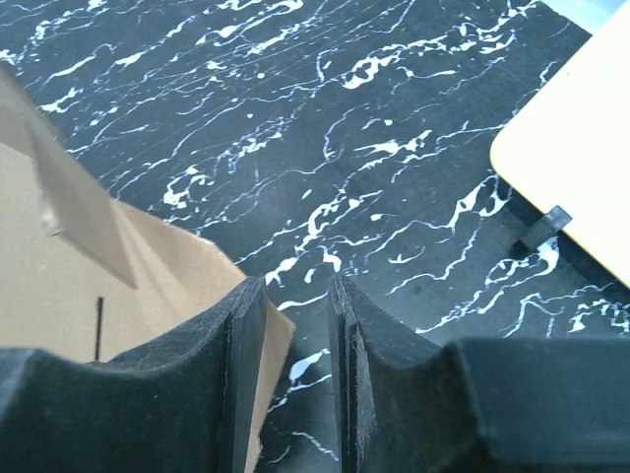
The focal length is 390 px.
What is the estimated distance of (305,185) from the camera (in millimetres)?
319

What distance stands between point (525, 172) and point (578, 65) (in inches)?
2.82

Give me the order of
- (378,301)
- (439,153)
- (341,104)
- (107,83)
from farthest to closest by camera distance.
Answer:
(107,83) > (341,104) > (439,153) > (378,301)

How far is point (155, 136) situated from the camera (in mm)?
364

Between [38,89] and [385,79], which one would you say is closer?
[385,79]

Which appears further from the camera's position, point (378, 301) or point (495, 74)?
point (495, 74)

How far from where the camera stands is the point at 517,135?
262 mm

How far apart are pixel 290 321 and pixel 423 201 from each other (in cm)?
13.5

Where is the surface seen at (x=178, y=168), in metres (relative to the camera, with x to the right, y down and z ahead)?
(-0.122, -0.063, 0.345)

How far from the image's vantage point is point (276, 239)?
304 millimetres

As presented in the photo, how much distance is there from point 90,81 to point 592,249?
48.0cm

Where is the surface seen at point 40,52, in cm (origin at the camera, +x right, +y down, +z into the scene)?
(-31.6, -21.5, 44.1)

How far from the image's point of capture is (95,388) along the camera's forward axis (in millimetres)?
42

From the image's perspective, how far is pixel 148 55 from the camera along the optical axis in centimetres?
41.1

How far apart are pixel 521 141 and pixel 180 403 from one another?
0.27 meters

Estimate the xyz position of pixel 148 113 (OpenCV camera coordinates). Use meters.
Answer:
(-0.164, -0.124, 0.377)

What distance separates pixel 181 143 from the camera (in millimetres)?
356

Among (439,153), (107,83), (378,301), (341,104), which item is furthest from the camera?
(107,83)

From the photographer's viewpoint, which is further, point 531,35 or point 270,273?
point 531,35

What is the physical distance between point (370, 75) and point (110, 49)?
0.957 ft

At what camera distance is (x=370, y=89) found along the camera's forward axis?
1.143ft

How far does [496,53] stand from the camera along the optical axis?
344 millimetres

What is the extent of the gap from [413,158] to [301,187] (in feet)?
0.31
